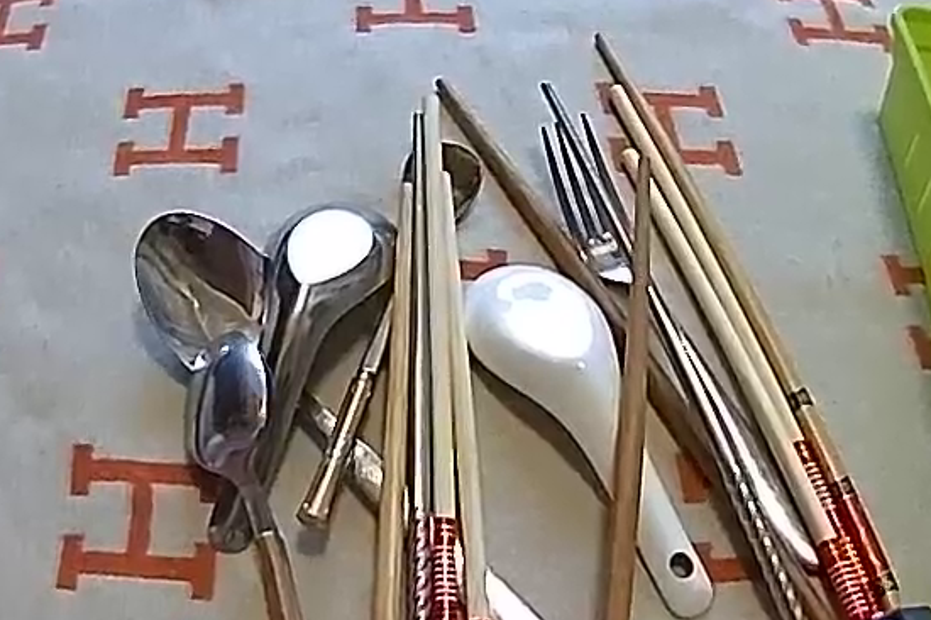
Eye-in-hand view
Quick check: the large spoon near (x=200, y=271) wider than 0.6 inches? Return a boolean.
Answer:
true
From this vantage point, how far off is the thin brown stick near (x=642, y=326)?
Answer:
12.1 inches
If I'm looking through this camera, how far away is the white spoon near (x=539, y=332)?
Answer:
11.7 inches
